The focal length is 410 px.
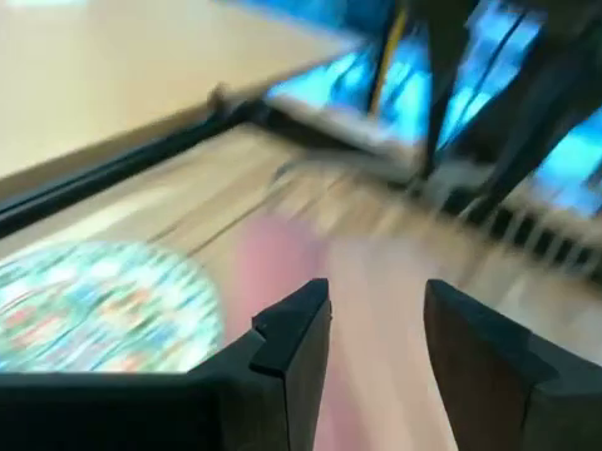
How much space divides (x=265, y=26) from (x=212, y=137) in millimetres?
744

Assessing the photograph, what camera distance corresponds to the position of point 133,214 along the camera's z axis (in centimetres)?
48.1

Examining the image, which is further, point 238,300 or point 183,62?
point 183,62

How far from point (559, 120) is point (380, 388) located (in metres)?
0.269

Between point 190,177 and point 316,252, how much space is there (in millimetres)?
209

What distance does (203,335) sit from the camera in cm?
36.2

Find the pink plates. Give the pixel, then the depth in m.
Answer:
(304, 256), 0.467 m

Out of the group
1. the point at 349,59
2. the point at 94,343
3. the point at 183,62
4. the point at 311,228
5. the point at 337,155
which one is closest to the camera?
the point at 94,343

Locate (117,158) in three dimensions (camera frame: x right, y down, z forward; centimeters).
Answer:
(-23.9, -8.8, 54.8)

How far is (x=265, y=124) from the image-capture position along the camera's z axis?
677 millimetres

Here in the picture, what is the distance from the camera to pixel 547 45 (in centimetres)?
15.5

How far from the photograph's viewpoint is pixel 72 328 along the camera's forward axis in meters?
0.353

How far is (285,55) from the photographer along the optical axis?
3.438 ft

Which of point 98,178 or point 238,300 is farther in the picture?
point 98,178

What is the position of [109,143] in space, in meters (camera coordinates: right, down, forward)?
(-0.274, -0.118, 0.603)

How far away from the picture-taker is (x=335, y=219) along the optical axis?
0.530m

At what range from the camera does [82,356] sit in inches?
13.20

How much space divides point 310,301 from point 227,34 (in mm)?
1164
